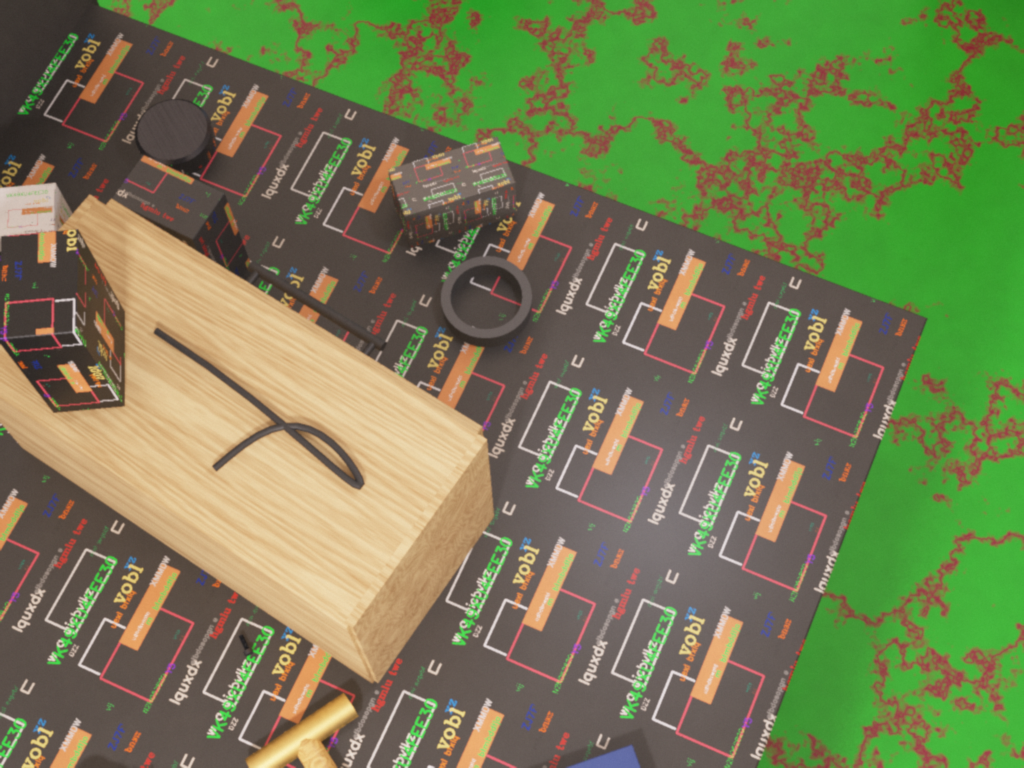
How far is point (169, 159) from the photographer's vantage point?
67.69 inches

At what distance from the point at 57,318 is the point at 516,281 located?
1.819 feet

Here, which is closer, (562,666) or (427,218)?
(562,666)

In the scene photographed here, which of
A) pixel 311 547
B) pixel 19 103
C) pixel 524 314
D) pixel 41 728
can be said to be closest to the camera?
pixel 311 547

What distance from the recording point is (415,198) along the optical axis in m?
1.650

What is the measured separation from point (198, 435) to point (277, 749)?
1.031 ft

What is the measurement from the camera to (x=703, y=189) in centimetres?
254.1

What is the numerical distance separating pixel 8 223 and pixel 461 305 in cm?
47.8

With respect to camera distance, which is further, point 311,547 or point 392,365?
point 392,365

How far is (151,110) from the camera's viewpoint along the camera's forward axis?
1744 millimetres

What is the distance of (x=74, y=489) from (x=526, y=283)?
513 millimetres

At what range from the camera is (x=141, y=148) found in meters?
1.727

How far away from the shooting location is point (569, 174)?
255.7 centimetres

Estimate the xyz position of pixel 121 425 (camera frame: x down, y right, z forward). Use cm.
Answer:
(3.7, -34.8, 140.0)

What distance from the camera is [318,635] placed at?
1469 mm

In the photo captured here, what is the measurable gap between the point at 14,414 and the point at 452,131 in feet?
4.191

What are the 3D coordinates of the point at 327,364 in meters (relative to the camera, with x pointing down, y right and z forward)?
(-0.018, -0.167, 1.420)

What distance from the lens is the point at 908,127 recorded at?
258.0cm

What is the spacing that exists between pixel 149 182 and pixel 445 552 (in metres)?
0.477

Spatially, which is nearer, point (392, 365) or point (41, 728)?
point (41, 728)

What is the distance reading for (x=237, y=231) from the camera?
1.637 metres

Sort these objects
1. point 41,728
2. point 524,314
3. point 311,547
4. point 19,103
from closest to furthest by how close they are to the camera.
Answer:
point 311,547, point 41,728, point 524,314, point 19,103

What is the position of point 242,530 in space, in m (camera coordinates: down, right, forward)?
(0.127, -0.233, 1.360)
